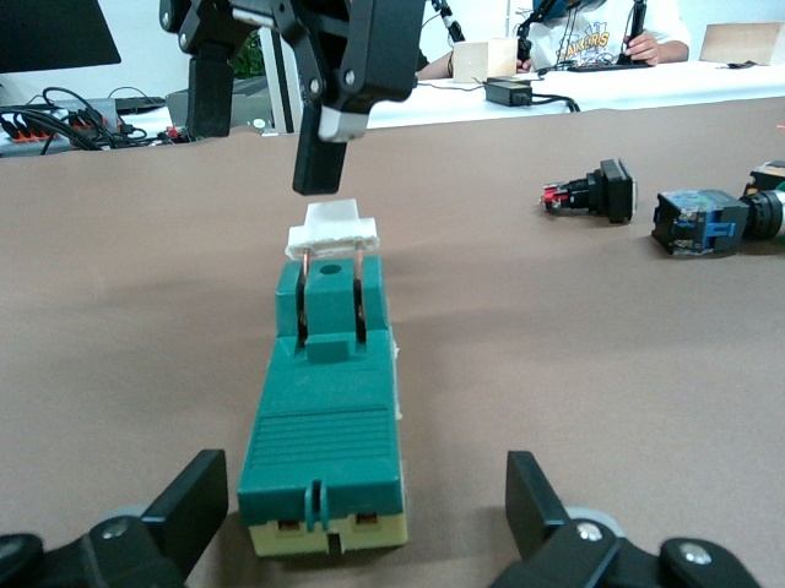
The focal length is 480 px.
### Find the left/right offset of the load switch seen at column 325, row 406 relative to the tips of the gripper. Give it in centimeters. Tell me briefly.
About 1.1 cm to the left.

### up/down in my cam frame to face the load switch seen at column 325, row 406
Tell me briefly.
Direction: up.

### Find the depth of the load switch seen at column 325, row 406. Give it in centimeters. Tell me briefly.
Approximately 14.5 cm.

